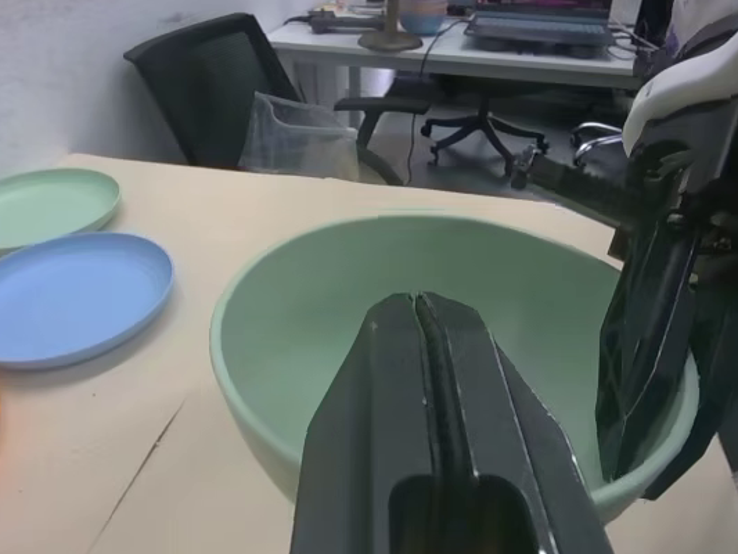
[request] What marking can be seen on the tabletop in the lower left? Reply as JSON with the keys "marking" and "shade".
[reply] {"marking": "a thin line like a crack or scratch", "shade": "dark"}
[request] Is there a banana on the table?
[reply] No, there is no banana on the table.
[request] The spot at pixel (107, 284) is how far from the camera? Use a full sentence.
[reply] The spot at pixel (107, 284) appears at a camera distance of 0.541 m.
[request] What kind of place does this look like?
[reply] An office or workroom
[request] How far into the scene is the spot at pixel (165, 27), counting from the camera? Use a full sentence.
[reply] In this image, the depth of the spot at pixel (165, 27) is roughly 0.960 m.
